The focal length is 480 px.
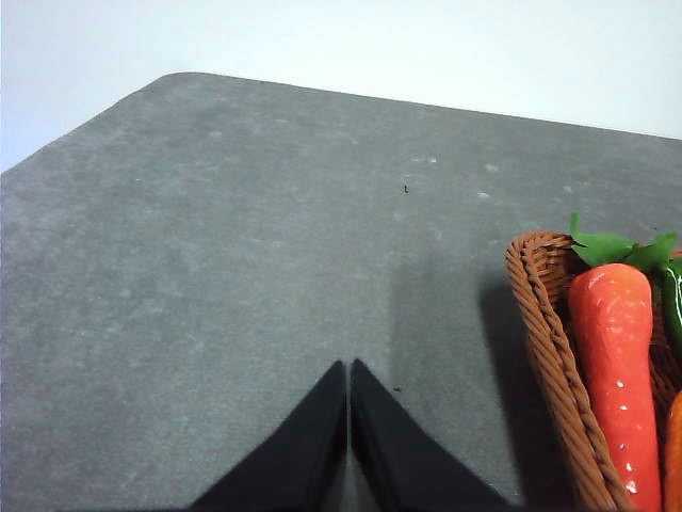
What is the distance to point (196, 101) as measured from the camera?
2.089 ft

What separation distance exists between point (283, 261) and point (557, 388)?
0.216 metres

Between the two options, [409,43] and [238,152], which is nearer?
[238,152]

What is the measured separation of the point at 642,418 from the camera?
0.221 meters

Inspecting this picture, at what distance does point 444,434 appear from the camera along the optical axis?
253mm

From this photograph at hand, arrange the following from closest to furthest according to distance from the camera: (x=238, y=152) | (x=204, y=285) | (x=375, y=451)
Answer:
(x=375, y=451) < (x=204, y=285) < (x=238, y=152)

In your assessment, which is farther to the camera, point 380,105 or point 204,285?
point 380,105

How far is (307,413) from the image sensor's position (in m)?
0.097

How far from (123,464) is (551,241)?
0.848 feet

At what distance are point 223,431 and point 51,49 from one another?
714 millimetres

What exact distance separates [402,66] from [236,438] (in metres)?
0.587

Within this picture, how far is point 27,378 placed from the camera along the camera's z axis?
0.252 m

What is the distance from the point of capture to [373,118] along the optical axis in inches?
25.90

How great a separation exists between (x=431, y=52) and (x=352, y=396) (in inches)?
25.81

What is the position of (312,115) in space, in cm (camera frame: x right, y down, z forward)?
(-5.5, -18.4, 64.0)

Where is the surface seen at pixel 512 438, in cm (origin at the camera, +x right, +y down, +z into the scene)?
(8.3, 9.6, 25.5)

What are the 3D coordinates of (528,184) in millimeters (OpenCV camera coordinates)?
(188, -78, 527)

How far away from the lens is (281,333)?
0.300 m

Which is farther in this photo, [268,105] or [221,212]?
[268,105]

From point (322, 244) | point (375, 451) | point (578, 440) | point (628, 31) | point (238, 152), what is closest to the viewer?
point (375, 451)

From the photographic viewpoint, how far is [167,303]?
31.0cm

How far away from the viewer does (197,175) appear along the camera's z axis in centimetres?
45.8

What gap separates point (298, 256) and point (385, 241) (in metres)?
0.075
